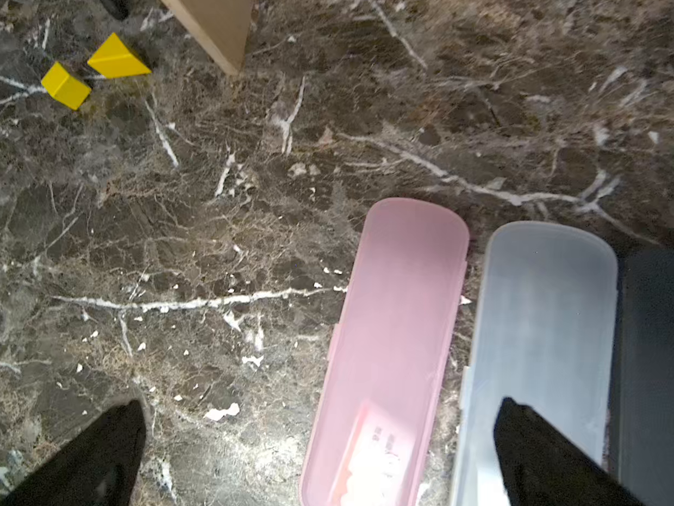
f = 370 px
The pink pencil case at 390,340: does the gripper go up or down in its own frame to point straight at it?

down

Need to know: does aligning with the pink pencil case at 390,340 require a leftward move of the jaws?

no

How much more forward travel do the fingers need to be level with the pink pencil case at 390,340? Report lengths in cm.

12 cm

